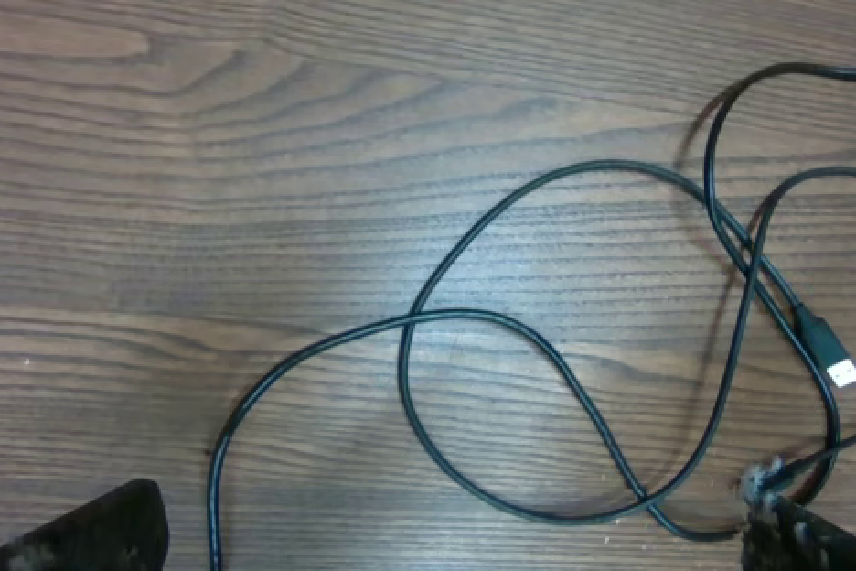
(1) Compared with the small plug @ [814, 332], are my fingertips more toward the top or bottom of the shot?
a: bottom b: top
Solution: a: bottom
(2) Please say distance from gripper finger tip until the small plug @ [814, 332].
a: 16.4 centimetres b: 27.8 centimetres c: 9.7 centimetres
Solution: b: 27.8 centimetres
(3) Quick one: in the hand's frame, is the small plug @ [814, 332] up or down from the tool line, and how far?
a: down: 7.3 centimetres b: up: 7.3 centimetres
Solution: a: down: 7.3 centimetres
